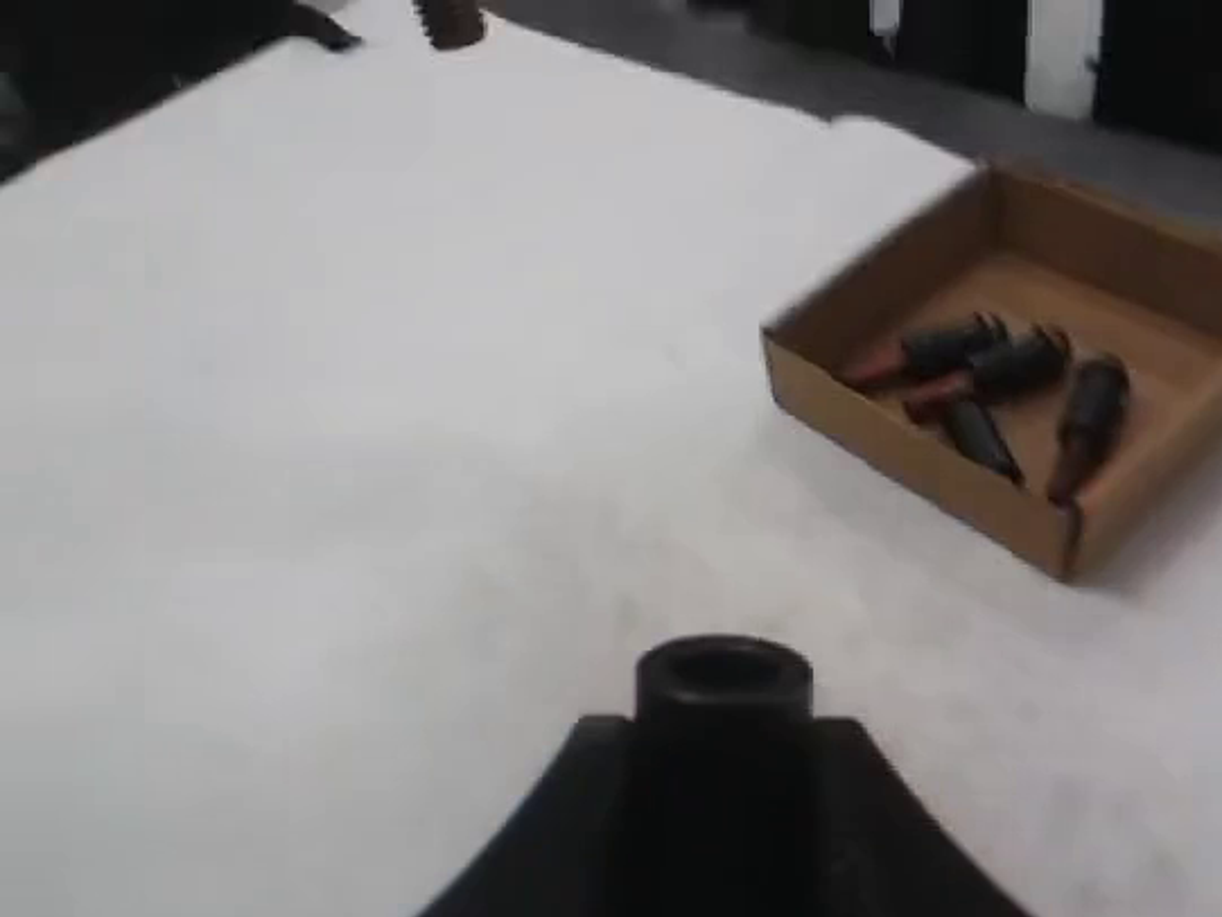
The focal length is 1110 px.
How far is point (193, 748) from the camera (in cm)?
38.9
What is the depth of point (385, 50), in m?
0.759
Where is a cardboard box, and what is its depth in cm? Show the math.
Location: (915, 459)
Edge pixels: (879, 241), (1210, 445)
Span in the image = √((1210 - 879)² + (445 - 241)²) = 389 px
Physical span ≈ 15.9 cm
Distance from the camera = focal length · physical span / span in the image = 1110 · 15.9 / 389 = 45.4 cm
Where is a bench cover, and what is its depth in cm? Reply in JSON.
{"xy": [342, 500], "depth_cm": 46.4}
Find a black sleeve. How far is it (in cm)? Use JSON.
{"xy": [719, 848], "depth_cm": 10.5}
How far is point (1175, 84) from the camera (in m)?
1.525
